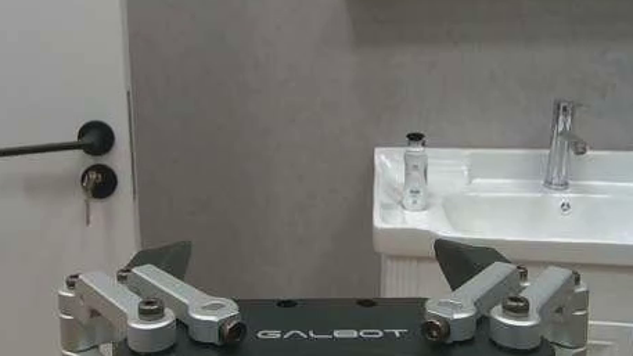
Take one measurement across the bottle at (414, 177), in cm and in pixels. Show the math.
True size ≈ 14.5 cm
Edges: (414, 133), (414, 209)
Apparent size = 209 - 133 = 76 px
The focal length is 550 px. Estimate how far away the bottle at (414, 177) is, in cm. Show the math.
Distance from the camera = focal length * true size / apparent size = 550 * 14.5 / 76 = 104.9 cm
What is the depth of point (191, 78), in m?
1.321
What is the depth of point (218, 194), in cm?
136.4
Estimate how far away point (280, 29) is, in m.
1.272
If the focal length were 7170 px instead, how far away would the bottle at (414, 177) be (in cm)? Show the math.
Distance from the camera = focal length * true size / apparent size = 7170 * 14.5 / 76 = 1368.0 cm
